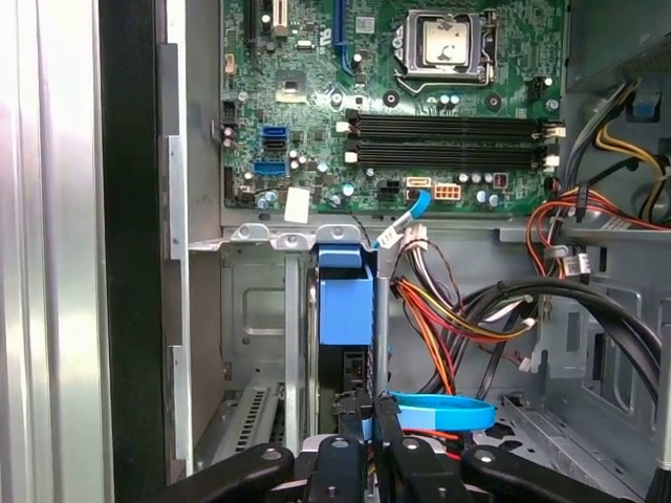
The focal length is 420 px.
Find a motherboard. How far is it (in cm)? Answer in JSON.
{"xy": [367, 104], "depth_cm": 30.1}
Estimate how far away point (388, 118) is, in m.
0.297
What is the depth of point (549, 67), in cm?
30.5
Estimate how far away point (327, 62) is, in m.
0.298
